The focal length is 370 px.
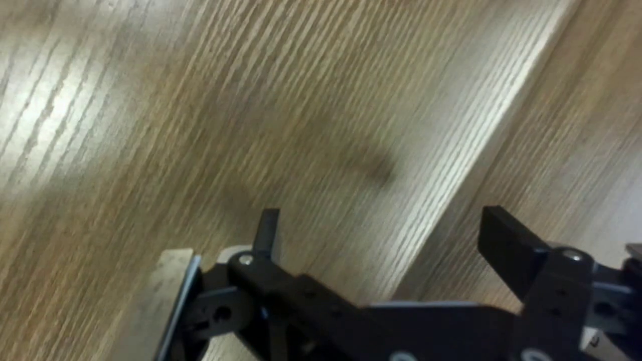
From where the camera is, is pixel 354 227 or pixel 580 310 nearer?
pixel 580 310

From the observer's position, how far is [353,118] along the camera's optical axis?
168 mm

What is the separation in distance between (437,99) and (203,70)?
106mm

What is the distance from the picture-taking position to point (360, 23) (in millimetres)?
156

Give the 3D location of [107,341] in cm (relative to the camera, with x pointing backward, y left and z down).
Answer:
(-16.6, 9.7, 7.2)

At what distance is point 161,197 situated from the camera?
15.4cm

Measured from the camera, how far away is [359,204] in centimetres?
18.2

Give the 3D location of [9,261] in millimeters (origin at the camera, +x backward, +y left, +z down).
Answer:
(-146, 124, 32)

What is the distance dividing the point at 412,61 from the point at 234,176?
3.74 inches

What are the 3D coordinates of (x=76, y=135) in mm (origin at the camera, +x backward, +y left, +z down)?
(-139, 93, -18)

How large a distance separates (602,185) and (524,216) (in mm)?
55

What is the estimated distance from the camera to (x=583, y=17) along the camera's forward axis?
0.184 metres

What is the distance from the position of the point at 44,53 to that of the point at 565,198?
0.263 meters

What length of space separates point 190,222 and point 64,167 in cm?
5.1

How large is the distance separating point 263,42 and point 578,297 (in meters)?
0.133

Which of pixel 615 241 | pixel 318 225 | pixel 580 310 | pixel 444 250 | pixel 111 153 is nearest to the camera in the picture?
pixel 580 310

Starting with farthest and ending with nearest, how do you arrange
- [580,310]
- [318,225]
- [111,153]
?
[318,225] > [111,153] > [580,310]

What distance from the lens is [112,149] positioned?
0.144 metres

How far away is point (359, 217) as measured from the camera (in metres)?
0.184

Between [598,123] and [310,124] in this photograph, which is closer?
[310,124]

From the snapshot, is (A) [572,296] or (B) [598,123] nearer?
(A) [572,296]

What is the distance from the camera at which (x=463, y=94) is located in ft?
0.588

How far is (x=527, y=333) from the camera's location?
0.075 metres
